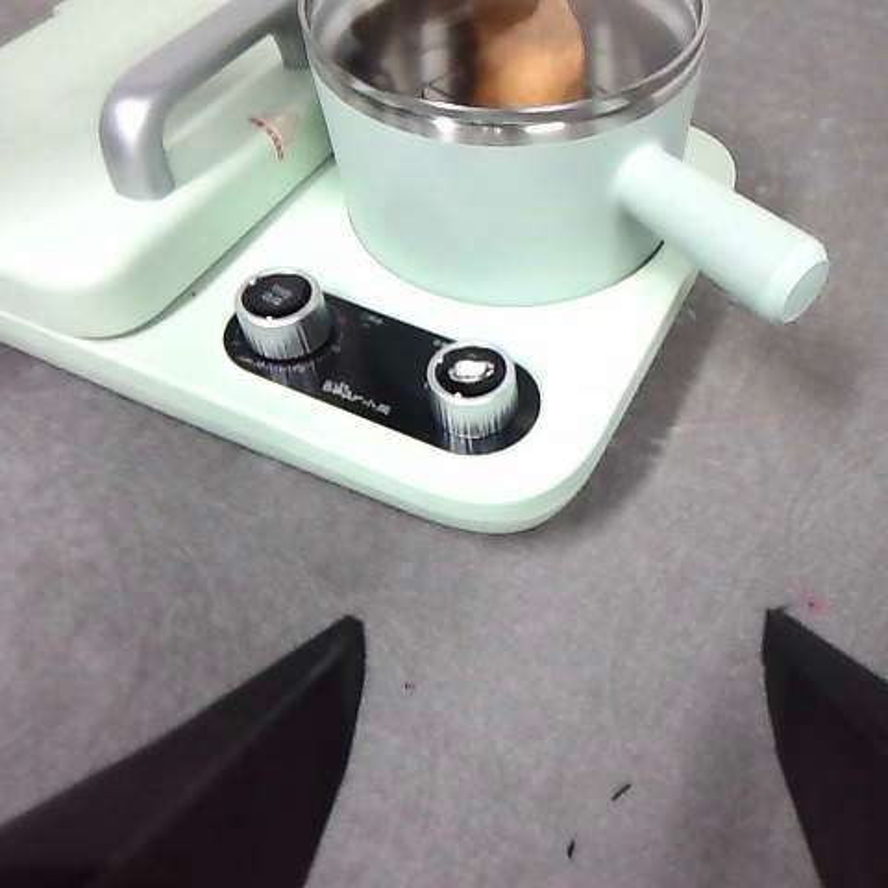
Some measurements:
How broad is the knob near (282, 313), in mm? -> 33
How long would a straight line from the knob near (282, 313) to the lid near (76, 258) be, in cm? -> 8
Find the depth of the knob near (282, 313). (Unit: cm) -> 32
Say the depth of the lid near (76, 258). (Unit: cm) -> 32
